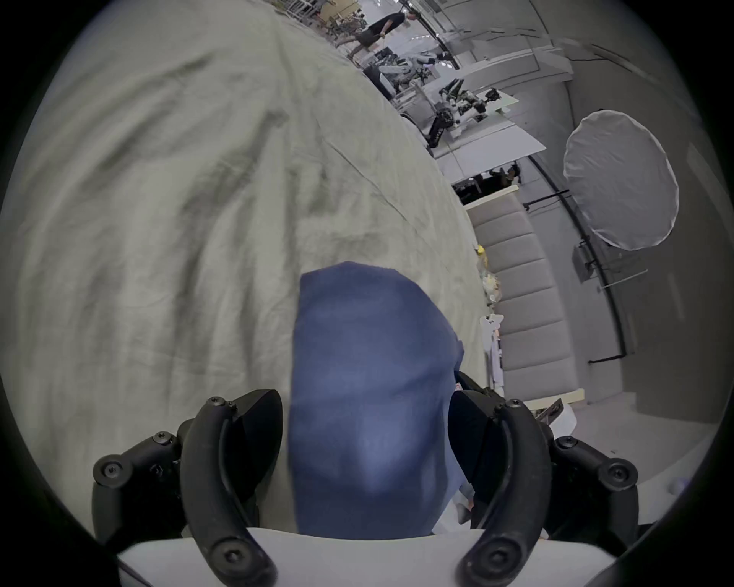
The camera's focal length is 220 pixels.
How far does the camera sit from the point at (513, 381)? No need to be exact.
76cm
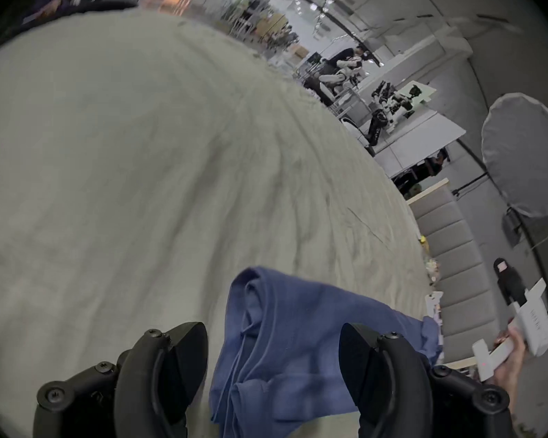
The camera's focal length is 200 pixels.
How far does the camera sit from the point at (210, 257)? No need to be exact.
15cm
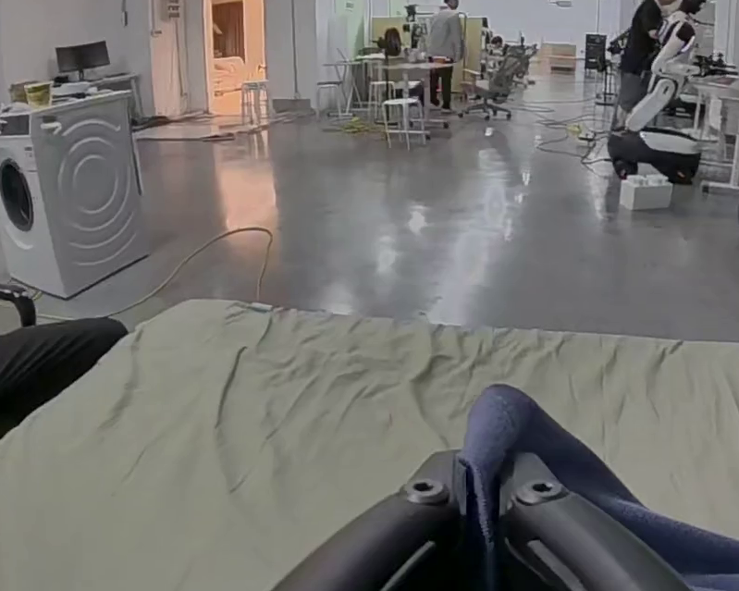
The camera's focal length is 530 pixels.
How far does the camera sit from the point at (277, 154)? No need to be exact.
485cm
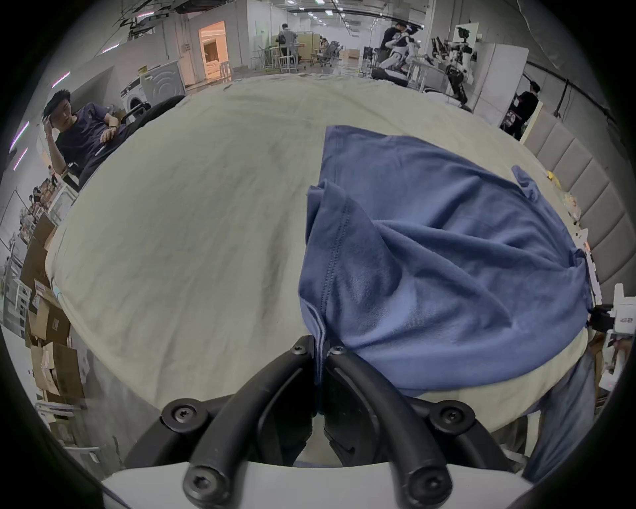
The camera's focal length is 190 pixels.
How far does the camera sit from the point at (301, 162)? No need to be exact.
20cm
